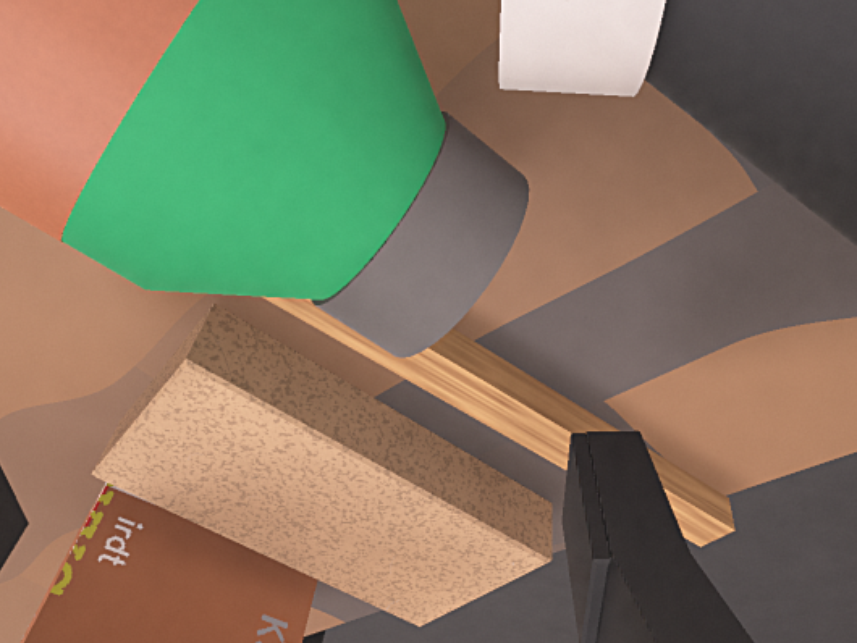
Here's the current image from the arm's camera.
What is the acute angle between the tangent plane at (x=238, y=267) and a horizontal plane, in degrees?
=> 31
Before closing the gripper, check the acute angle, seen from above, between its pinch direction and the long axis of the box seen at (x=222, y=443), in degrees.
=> 40
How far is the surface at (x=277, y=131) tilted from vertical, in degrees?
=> 46
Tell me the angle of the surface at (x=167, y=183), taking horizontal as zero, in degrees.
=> 10
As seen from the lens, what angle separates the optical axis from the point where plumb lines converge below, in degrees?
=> 43
